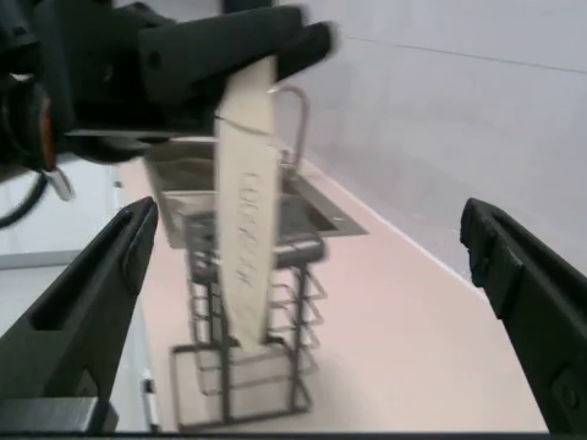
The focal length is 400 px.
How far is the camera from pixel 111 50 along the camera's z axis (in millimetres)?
157

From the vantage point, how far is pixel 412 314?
590 millimetres

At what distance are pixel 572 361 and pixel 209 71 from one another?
141 mm

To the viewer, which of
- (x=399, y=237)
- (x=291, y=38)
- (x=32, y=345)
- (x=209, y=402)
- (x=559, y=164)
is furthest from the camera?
(x=399, y=237)

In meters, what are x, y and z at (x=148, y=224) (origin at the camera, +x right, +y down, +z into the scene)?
(-0.041, 0.001, 0.111)

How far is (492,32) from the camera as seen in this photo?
0.65m

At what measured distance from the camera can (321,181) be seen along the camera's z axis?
3.327ft

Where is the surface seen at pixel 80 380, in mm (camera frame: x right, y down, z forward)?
(-40, 30, 73)

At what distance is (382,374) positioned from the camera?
0.48 m

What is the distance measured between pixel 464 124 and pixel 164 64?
0.68 meters

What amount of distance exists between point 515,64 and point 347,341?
1.637 ft

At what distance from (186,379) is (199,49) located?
39.6cm

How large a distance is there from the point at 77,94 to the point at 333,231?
2.149ft

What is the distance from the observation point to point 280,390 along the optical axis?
0.45 m

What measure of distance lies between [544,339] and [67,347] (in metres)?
0.09

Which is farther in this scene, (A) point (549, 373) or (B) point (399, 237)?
(B) point (399, 237)

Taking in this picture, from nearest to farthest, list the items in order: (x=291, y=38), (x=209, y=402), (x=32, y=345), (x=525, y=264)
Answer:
(x=32, y=345)
(x=525, y=264)
(x=291, y=38)
(x=209, y=402)

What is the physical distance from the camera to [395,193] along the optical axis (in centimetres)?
90.0

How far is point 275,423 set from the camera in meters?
0.41

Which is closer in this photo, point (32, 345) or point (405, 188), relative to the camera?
point (32, 345)

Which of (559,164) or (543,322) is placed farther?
(559,164)

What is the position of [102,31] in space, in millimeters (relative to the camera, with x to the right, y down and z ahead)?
(-75, -74, 153)

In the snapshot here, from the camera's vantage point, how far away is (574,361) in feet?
0.24
